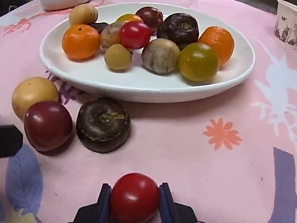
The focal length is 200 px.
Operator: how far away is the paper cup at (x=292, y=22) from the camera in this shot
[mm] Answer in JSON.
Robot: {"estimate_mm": 237}
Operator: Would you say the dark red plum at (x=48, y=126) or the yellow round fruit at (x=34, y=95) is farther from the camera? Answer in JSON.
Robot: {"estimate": "yellow round fruit"}
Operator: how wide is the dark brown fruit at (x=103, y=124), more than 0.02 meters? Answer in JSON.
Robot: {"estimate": true}
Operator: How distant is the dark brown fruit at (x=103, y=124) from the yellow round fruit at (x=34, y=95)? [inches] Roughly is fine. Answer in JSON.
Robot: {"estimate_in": 3}
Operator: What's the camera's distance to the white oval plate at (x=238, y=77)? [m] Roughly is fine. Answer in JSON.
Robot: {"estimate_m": 0.15}
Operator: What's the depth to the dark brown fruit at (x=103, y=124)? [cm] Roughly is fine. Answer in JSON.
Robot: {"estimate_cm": 15}
